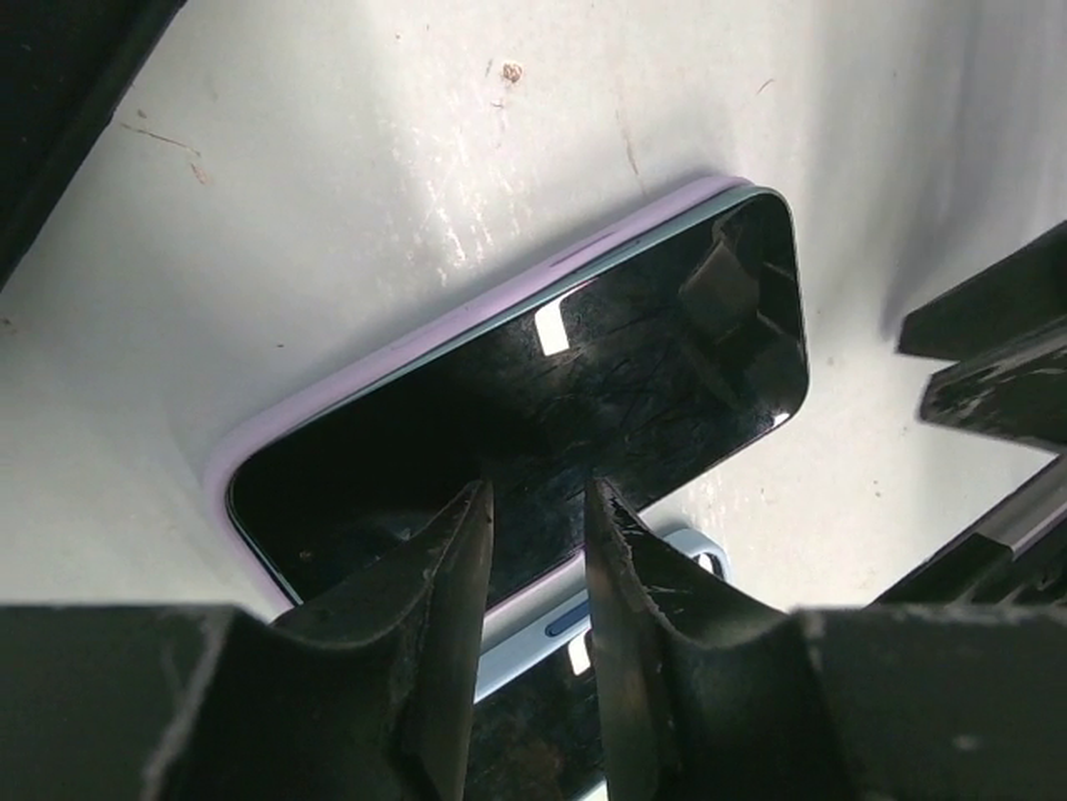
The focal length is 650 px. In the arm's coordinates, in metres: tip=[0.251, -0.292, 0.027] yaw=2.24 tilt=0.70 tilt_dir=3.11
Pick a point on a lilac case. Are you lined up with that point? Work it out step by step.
Lilac case: at (272, 424)
Where the gripper would land, going straight down: (512, 466)
Error right in the image ≈ -0.051 m
Error up in the image ≈ 0.019 m
Image right, in the arm's axes = (cos(yaw), sin(yaw)) = (cos(2.24), sin(2.24)) = (-0.620, 0.784)
Image up, in the arm's axes = (-sin(yaw), cos(yaw)) = (-0.784, -0.620)
Move = error right × image right + error up × image up = -0.051 × (-0.620, 0.784) + 0.019 × (-0.784, -0.620) = (0.017, -0.052) m
Target = tip + move = (0.251, -0.292) + (0.017, -0.052) = (0.268, -0.344) m
Distance to move = √(0.017² + (-0.052)²) = 0.055 m
Lined up (within 0.02 m)? 0.055 ≥ 0.02, so no
